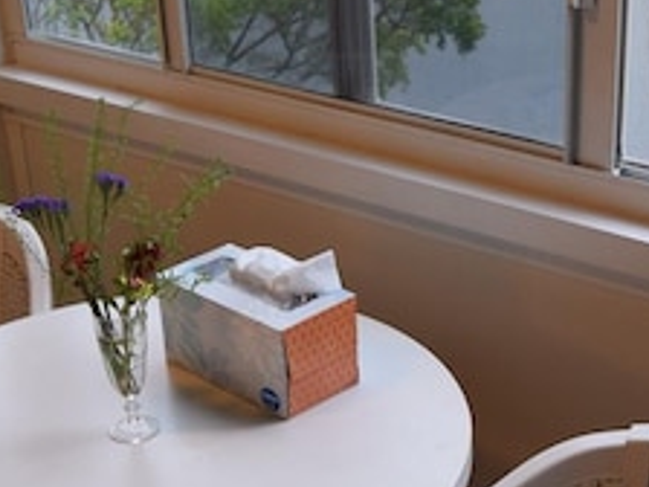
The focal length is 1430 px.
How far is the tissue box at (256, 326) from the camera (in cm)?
168.4
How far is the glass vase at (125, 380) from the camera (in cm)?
164.5
